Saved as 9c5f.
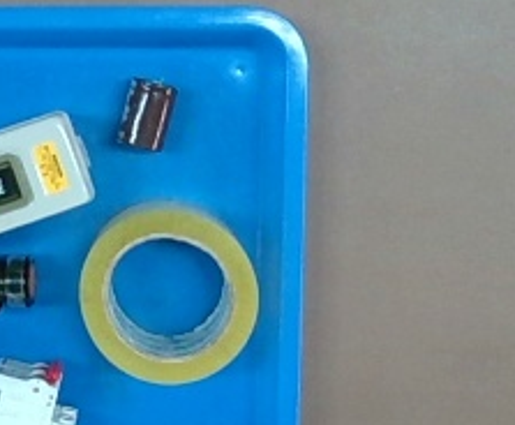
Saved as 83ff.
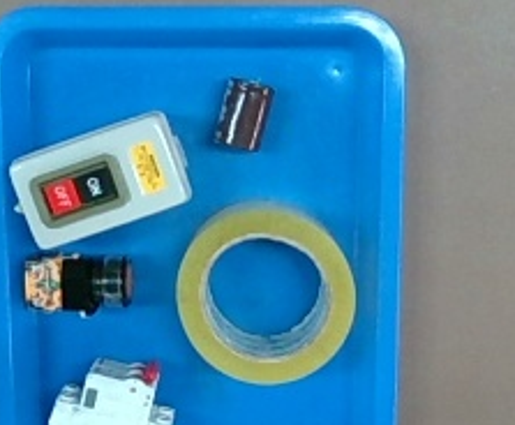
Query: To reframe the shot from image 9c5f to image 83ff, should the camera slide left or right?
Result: left
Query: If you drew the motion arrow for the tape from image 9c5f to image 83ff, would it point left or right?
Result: right
